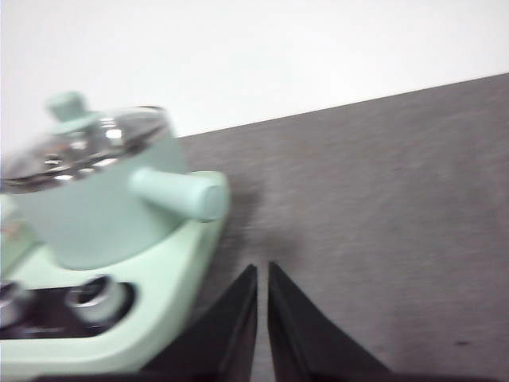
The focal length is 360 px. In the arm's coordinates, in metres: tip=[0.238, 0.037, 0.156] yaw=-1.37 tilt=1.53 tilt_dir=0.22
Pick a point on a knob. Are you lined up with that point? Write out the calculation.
Knob: at (96, 300)
Spot straight below the gripper: below the image
Gap right in the image ≈ -0.134 m
Gap up in the image ≈ 0.092 m
Image right, in the arm's axes = (cos(yaw), sin(yaw)) = (cos(-1.37), sin(-1.37)) = (0.199, -0.980)
Image up, in the arm's axes = (-sin(yaw), cos(yaw)) = (0.980, 0.199)
Move = gap right × image right + gap up × image up = -0.134 × (0.199, -0.980) + 0.092 × (0.980, 0.199) = (0.063, 0.150) m
Target = tip + move = (0.238, 0.037) + (0.063, 0.150) = (0.301, 0.187) m
Distance to move = √(0.063² + 0.150²) = 0.163 m
Lined up (within 0.02 m)? 0.163 ≥ 0.02, so no
